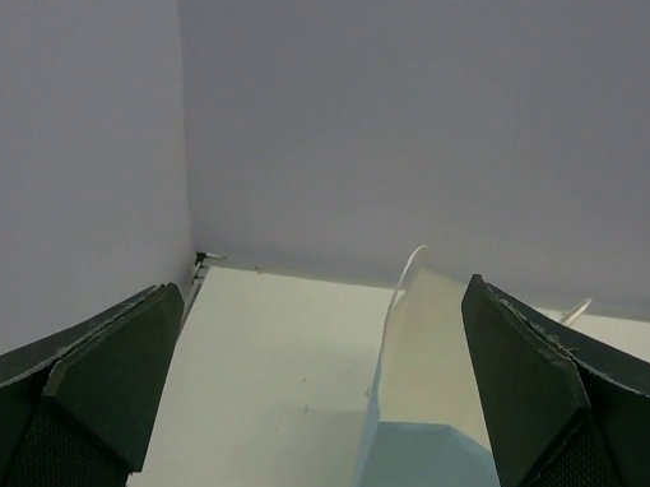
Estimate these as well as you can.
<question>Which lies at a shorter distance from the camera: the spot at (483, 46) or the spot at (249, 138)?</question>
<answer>spot at (483, 46)</answer>
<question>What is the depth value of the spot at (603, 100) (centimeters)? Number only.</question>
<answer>70.0</answer>
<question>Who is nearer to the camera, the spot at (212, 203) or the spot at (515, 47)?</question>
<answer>spot at (515, 47)</answer>
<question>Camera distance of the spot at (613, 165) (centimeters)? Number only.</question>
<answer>75.9</answer>
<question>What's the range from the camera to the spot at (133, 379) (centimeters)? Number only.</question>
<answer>11.6</answer>
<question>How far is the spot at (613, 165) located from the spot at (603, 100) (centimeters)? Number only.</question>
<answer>11.5</answer>
